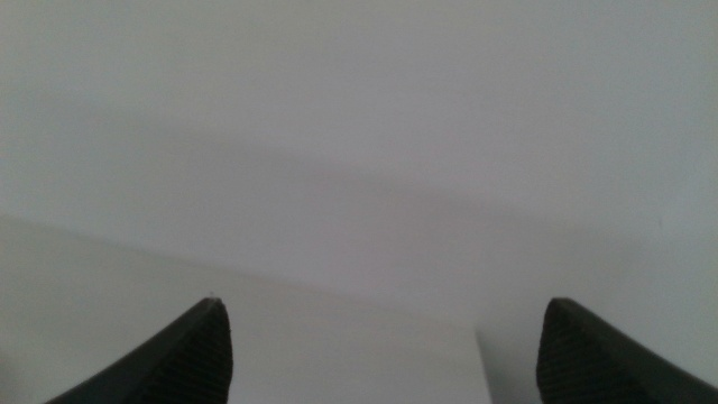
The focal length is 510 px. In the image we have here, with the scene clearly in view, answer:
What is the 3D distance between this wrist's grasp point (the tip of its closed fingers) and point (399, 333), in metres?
0.509

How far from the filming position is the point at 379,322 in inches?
24.36

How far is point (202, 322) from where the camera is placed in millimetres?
102

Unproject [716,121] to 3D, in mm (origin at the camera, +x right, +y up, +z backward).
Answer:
(367, 83, -511)

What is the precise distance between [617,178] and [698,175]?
0.082m

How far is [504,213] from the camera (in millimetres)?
576

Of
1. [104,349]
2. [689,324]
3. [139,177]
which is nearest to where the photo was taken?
[104,349]

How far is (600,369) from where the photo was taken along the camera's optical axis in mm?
93

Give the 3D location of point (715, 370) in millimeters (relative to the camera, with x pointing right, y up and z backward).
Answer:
(468, -214, -650)

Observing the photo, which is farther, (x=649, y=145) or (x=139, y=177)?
(x=139, y=177)

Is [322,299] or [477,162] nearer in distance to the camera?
[477,162]

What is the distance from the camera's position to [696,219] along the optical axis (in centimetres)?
56.1

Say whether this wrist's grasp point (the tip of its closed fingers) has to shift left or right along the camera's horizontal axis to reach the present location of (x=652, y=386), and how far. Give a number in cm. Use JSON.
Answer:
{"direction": "right", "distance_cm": 4.0}

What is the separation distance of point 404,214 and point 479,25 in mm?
217

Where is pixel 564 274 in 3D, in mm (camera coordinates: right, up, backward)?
(255, -84, -608)

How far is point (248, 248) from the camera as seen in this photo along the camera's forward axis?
2.014 ft

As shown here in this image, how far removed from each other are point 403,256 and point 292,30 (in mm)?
285

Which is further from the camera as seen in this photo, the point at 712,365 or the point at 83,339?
the point at 712,365

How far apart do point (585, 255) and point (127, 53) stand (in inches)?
21.47

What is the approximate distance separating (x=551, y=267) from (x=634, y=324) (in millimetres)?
137

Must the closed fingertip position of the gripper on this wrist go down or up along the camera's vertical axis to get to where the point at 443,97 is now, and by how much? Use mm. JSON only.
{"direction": "up", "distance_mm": 141}

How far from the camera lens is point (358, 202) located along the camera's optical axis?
578mm

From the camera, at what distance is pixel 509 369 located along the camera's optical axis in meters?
0.685

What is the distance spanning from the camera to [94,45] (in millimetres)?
507

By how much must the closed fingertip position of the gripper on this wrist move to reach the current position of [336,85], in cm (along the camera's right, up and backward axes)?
(-2.3, 15.3, -39.8)

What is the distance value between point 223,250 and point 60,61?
0.871 ft

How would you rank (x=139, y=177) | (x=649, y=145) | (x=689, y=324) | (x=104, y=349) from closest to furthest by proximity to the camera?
(x=104, y=349), (x=649, y=145), (x=139, y=177), (x=689, y=324)
